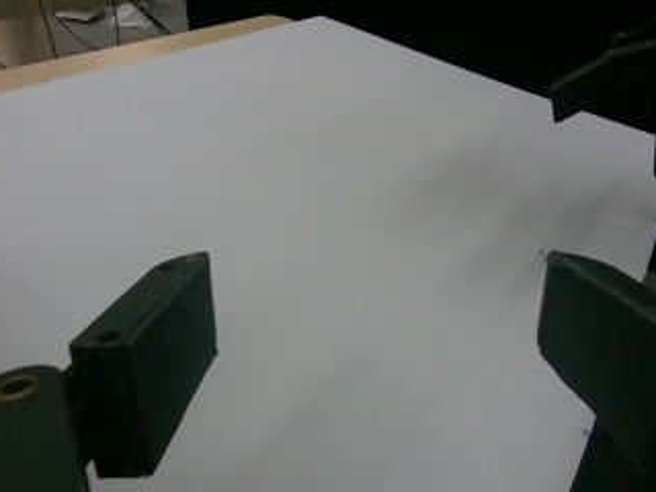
**is point (x=46, y=316) further away than 400mm from cam
Answer yes or no.**
no

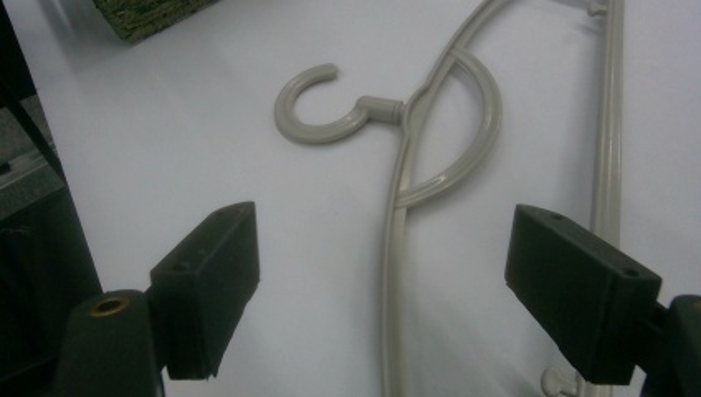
**is point (x=486, y=66) further away than 300mm from cam
Answer yes or no.**
no

